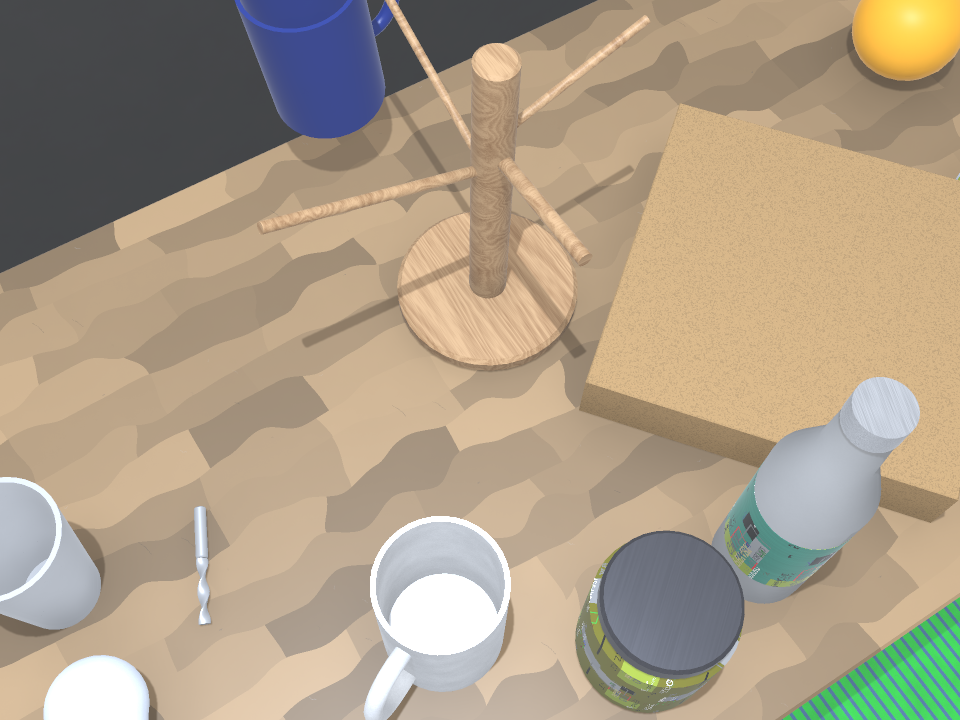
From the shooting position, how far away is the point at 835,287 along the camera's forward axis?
0.722m

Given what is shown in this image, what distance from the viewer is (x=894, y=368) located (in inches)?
27.37

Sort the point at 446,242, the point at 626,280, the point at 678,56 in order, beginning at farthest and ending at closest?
the point at 678,56 > the point at 446,242 > the point at 626,280

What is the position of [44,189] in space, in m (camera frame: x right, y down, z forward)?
(-0.392, -0.154, 0.973)

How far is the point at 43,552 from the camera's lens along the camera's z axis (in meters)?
0.666

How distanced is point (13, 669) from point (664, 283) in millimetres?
473

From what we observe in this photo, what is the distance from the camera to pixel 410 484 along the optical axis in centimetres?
70.3

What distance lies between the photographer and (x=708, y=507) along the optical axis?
69.9cm

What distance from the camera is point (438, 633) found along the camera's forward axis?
2.152 ft

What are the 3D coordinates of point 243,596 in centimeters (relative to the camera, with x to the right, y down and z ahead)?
(-14.6, 14.6, 66.9)

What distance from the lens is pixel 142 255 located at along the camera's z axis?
77.8cm

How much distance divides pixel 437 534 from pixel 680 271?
0.255m

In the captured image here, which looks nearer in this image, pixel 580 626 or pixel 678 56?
pixel 580 626

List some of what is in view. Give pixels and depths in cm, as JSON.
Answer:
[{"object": "jar", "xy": [659, 621], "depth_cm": 55.7}]

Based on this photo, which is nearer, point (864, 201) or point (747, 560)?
point (747, 560)

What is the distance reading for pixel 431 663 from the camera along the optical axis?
0.570 metres

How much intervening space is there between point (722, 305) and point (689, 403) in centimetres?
7.7

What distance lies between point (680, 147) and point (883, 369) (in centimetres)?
21.1
